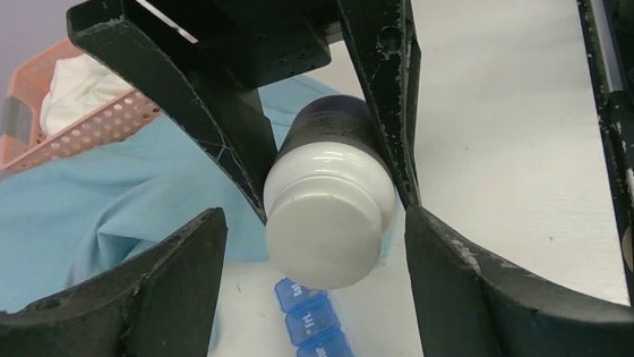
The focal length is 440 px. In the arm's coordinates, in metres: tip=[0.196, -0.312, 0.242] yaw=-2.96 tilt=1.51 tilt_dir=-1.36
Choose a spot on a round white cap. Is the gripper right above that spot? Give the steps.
Round white cap: pixel (325, 223)
Spot straight below the gripper: (313, 214)
Error right in the image ≈ 0.007 m
Error up in the image ≈ -0.007 m
Image right, in the arm's axes = (cos(yaw), sin(yaw)) = (cos(-2.96), sin(-2.96)) = (-0.984, -0.181)
Image up, in the arm's axes = (-sin(yaw), cos(yaw)) = (0.181, -0.984)
Move = error right · image right + error up · image up = 0.007 · (-0.984, -0.181) + (-0.007) · (0.181, -0.984) = (-0.008, 0.006) m
New position = tip + move = (0.196, -0.312) + (-0.008, 0.006) = (0.188, -0.306) m
Distance to move = √((-0.008)² + 0.006²) = 0.010 m
Lined up (within 0.02 m)? 0.010 < 0.02, so yes
